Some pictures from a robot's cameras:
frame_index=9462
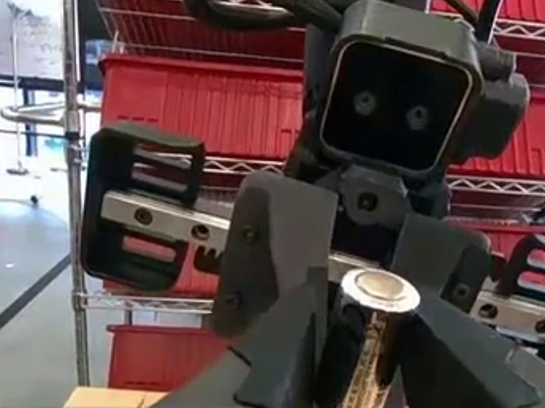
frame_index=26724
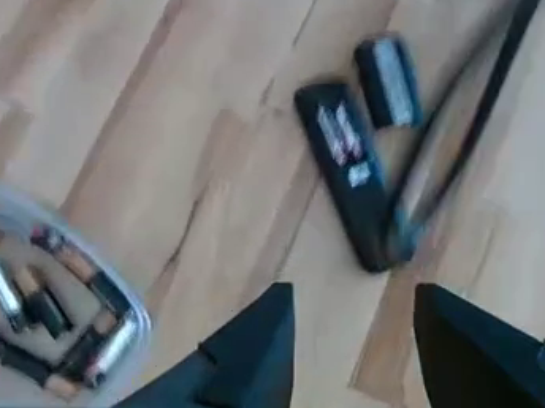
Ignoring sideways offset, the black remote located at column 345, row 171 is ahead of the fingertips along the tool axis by 23.8 centimeters.
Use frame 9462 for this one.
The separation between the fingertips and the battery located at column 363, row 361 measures 1.5 centimeters.
